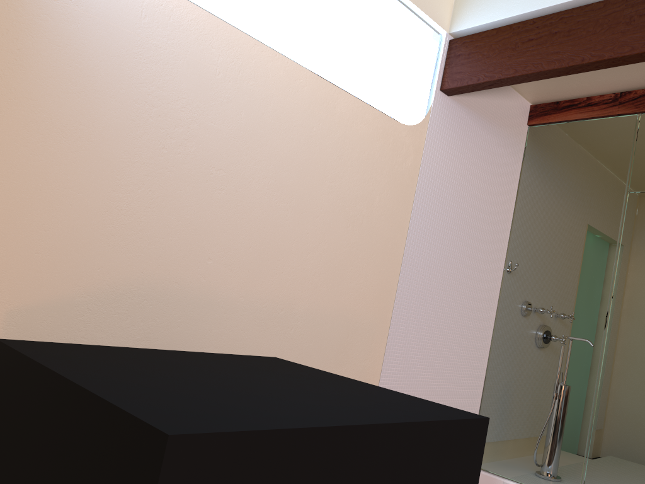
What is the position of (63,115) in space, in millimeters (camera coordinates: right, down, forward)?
(-775, -448, 1674)

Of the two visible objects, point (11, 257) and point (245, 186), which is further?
point (245, 186)

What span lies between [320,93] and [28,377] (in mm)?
1718

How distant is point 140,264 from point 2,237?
16.6 inches

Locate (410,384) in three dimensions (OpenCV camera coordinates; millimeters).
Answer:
(479, 651, 3021)

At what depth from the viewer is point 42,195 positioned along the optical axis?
1.64 m

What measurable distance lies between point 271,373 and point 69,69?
1096 mm

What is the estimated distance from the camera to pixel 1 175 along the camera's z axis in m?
1.56

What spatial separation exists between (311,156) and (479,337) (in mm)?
1758

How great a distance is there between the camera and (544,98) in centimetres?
364

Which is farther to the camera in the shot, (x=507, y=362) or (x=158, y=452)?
(x=507, y=362)

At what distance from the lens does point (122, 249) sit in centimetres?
182

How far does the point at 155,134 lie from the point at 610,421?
2.74 meters

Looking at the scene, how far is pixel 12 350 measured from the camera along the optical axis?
1.20 m

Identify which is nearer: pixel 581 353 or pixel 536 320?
pixel 581 353

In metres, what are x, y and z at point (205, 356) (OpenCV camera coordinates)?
(-0.34, 0.27, 1.61)

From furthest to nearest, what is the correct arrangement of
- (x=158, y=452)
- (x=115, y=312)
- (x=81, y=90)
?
(x=115, y=312), (x=81, y=90), (x=158, y=452)

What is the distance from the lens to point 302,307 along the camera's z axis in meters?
2.41

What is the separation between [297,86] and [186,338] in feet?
3.66

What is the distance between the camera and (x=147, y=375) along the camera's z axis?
1.15 m

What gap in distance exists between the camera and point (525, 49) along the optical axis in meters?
2.71

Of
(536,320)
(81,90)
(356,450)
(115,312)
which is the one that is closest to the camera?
(356,450)

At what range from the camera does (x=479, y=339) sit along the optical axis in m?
3.49
